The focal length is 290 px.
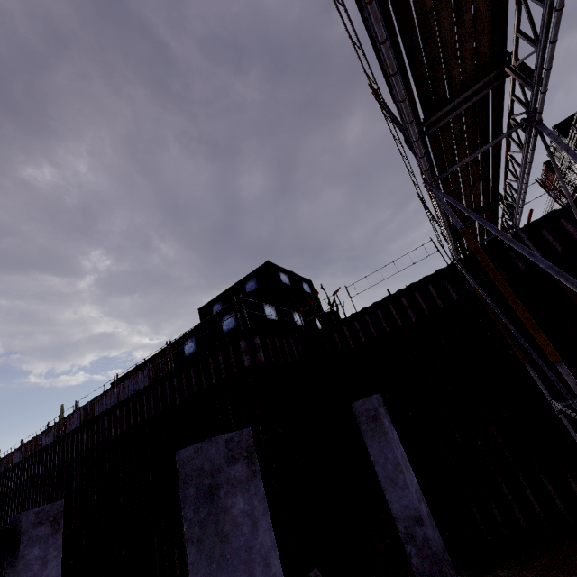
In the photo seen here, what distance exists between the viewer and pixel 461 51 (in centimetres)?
356

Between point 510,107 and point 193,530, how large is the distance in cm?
699

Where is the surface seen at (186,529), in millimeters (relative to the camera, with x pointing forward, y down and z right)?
(2908, 2431, -1032)

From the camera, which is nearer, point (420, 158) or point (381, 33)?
point (381, 33)

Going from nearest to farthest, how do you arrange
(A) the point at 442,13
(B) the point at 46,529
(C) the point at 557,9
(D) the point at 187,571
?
(C) the point at 557,9
(A) the point at 442,13
(B) the point at 46,529
(D) the point at 187,571

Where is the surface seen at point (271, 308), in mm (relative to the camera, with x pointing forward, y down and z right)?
(13922, 979, -805)

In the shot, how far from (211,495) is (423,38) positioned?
5409 mm

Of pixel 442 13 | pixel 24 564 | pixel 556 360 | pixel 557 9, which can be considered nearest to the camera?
pixel 557 9

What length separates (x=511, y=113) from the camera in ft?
15.0

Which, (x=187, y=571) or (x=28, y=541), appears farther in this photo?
(x=187, y=571)

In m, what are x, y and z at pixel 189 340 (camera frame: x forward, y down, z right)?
(14.60, 2.62, -5.00)

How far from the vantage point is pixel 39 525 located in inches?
203

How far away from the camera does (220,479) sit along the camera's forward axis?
2.84m

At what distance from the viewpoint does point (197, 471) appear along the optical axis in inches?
117

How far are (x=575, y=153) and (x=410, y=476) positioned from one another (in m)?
6.61

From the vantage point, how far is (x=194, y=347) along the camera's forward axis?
14.3 meters

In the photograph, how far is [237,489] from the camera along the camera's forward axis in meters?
2.93

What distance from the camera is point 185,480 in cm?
305

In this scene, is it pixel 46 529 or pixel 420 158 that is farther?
pixel 46 529

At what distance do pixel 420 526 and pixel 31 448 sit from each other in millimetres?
29459

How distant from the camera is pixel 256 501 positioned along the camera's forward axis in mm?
3033

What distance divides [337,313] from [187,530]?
38.7ft

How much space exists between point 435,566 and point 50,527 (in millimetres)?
7271
